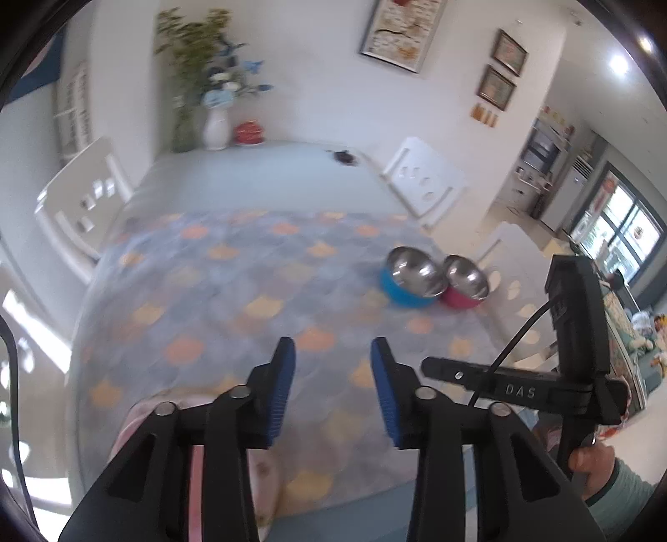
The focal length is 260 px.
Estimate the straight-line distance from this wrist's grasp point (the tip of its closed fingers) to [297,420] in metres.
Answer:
0.21

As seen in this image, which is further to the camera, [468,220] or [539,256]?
[468,220]

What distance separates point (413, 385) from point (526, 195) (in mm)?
4964

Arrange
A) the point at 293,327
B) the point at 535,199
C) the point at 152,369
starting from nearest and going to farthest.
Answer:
the point at 152,369 → the point at 293,327 → the point at 535,199

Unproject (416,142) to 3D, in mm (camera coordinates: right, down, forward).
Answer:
(314, -497, 808)

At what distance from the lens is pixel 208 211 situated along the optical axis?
51.3cm

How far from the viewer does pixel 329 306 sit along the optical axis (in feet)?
1.36

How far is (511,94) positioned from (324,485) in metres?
1.68

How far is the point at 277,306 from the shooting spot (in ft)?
1.28

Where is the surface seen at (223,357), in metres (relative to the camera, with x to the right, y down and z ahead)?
(-0.144, 0.107, 0.312)

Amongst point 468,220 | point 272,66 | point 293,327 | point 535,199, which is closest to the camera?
point 293,327

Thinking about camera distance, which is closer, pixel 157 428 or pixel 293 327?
pixel 157 428

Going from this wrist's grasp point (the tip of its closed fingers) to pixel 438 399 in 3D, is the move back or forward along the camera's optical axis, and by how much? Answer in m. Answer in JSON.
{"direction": "back", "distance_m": 0.060}

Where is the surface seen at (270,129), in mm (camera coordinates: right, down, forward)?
(-231, -568, 843)

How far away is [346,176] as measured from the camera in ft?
2.57

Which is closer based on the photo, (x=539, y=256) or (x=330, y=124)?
(x=539, y=256)

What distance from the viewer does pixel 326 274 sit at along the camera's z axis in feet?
1.51

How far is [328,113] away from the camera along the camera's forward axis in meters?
0.85

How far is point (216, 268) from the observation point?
0.41 m

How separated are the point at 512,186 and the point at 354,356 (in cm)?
439.5

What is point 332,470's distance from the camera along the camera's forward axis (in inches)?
9.63

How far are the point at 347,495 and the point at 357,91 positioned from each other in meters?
1.14

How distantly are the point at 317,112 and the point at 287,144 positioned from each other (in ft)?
0.57

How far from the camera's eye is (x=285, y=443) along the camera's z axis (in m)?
0.26

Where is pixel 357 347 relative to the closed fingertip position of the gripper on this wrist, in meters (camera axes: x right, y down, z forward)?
(0.041, 0.070, 0.243)

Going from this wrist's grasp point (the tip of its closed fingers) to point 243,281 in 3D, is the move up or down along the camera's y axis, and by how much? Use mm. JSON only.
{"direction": "up", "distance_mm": 29}

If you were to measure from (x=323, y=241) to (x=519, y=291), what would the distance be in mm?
477
